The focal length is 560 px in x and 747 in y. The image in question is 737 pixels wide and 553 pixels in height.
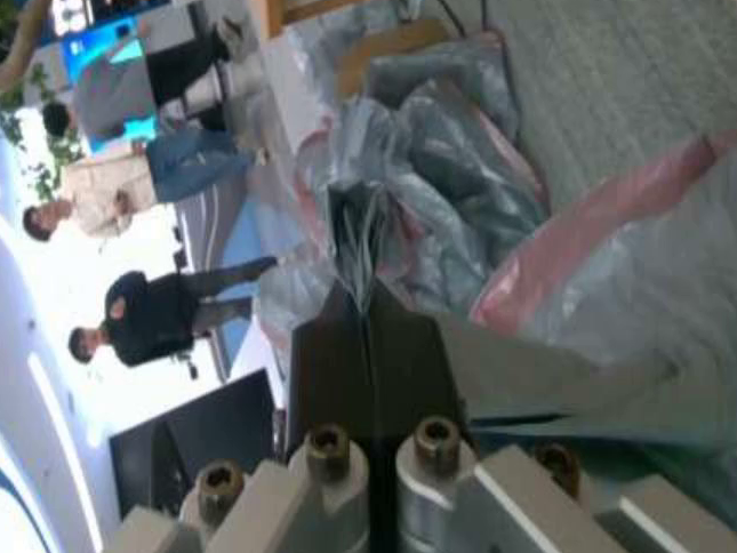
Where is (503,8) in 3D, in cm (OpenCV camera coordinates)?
(21.0, -31.6, 89.0)

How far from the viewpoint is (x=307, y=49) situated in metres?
1.193

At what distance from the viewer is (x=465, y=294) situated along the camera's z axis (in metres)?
0.909

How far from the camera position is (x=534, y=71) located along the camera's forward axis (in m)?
0.856

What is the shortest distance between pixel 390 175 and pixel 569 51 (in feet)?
0.967

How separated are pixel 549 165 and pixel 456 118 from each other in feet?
0.492

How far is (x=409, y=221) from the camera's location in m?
0.988

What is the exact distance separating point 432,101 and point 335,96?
32.4 centimetres

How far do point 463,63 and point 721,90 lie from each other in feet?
1.345

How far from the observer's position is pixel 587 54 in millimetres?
744

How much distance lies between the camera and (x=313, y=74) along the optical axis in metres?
1.186

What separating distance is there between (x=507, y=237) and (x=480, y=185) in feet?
0.253

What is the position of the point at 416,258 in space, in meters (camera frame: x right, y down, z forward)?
(0.080, -0.023, 0.977)

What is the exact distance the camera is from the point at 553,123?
0.844m

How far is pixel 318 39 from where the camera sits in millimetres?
1196

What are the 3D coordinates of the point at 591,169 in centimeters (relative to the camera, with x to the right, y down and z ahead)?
(30.1, -11.0, 79.0)

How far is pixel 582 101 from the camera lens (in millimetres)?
777

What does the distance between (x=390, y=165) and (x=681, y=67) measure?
0.426 m
